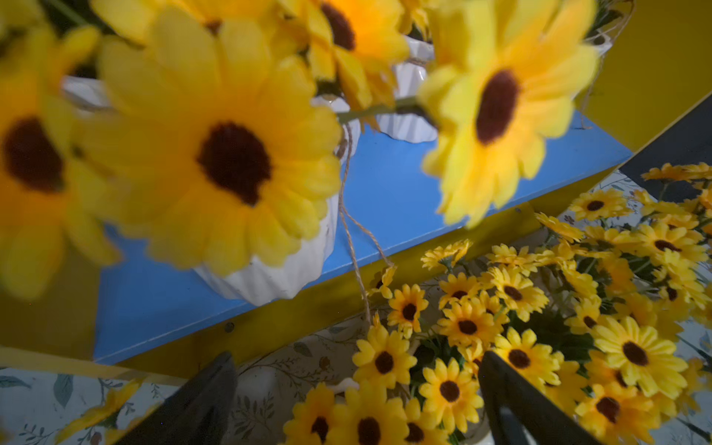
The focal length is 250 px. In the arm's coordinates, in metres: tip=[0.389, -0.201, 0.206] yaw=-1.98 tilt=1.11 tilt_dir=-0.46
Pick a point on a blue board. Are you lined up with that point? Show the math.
Blue board: pixel (157, 303)
Going straight down, the gripper lands at: (348, 376)
Gap right in the image ~ -0.110 m
Gap up in the image ~ 0.034 m
Image right, in the arm's axes = (cos(yaw), sin(yaw)) = (cos(-1.98), sin(-1.98)) = (-0.398, -0.917)
Image up, in the arm's axes = (-sin(yaw), cos(yaw)) = (0.917, -0.398)
Move = gap right * image right + gap up * image up = -0.110 * (-0.398, -0.917) + 0.034 * (0.917, -0.398) = (0.075, 0.087) m
Target = tip + move = (0.389, -0.201) + (0.075, 0.087) = (0.464, -0.114) m
Distance to move = sqrt(0.075**2 + 0.087**2) = 0.115 m
Lined up (within 0.02 m)? 0.115 >= 0.02, so no
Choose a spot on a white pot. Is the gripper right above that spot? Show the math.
White pot: pixel (406, 127)
Going straight down, the gripper lands at: (348, 376)
Gap right in the image ~ 0.049 m
Gap up in the image ~ 0.185 m
Image right, in the arm's axes = (cos(yaw), sin(yaw)) = (cos(-1.98), sin(-1.98)) = (-0.398, -0.917)
Image up, in the arm's axes = (-sin(yaw), cos(yaw)) = (0.917, -0.398)
Move = gap right * image right + gap up * image up = 0.049 * (-0.398, -0.917) + 0.185 * (0.917, -0.398) = (0.150, -0.119) m
Target = tip + move = (0.389, -0.201) + (0.150, -0.119) = (0.539, -0.320) m
Distance to move = sqrt(0.150**2 + (-0.119)**2) = 0.191 m
Lined up (within 0.02 m)? 0.191 >= 0.02, so no
